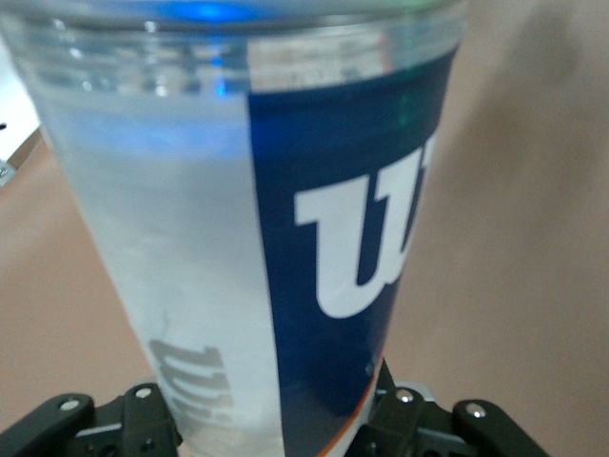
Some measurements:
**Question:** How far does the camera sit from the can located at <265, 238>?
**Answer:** 61 millimeters or so.

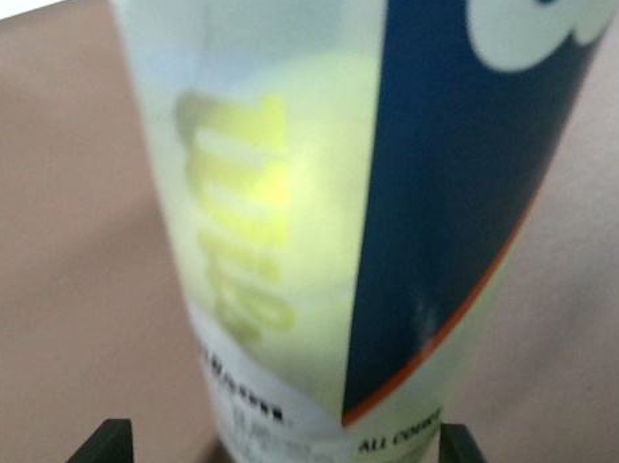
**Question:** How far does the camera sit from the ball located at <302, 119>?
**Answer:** 75 millimeters or so.

